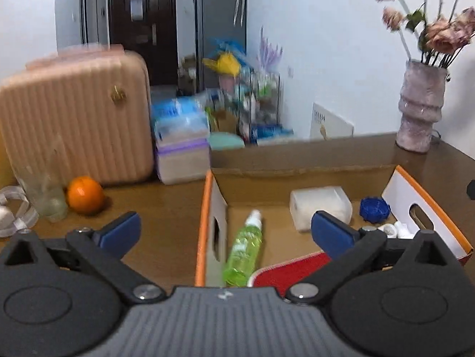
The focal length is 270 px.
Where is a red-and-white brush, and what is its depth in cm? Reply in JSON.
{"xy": [286, 271], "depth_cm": 26.5}
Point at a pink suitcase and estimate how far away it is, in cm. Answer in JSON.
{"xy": [77, 123], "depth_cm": 40.5}
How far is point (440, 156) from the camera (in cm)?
57.4
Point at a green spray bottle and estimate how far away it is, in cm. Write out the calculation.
Location: (243, 249)
Edges: (232, 244), (260, 254)
Apparent span = sqrt((260 - 232)^2 + (254 - 244)^2) = 30 px
Actual span: about 3.6 cm
Distance from the camera = focal length * actual span / apparent span = 270 * 3.6 / 30 = 32.4 cm
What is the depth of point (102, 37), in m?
3.758
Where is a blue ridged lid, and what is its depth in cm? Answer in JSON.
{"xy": [376, 209], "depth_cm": 37.6}
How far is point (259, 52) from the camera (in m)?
2.467
